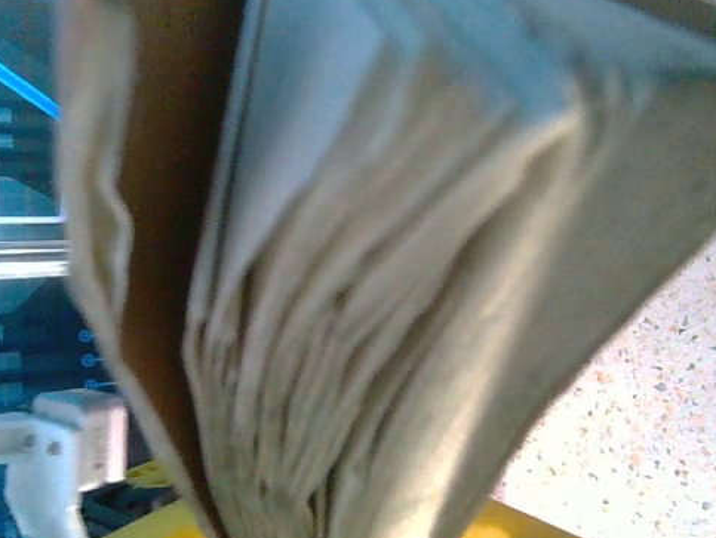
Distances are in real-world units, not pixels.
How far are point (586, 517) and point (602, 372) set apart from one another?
66mm

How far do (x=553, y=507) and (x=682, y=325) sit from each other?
0.108m

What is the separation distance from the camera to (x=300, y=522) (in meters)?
0.059

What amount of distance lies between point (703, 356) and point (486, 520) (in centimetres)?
17.6

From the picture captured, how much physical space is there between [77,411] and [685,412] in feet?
0.822

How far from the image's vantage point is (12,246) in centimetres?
78.1

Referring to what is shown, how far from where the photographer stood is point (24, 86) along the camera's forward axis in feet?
1.781

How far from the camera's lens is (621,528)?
0.239m

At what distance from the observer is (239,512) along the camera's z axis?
0.203 feet

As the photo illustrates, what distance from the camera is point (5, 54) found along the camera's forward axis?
503 mm

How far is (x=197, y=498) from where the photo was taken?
6.2 cm

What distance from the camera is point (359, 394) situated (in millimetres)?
58

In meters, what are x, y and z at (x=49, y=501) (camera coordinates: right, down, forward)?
(-0.145, 0.110, 0.261)

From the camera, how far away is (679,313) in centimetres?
21.6

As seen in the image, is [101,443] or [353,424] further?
[101,443]

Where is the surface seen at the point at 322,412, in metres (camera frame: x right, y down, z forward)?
(-0.004, 0.015, 0.059)

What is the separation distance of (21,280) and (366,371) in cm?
88.2

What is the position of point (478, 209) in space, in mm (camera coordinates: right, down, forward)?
(11, -6, 56)

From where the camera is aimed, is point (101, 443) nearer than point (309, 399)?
No

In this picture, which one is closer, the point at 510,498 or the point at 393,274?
the point at 393,274

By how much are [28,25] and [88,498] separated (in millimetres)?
412
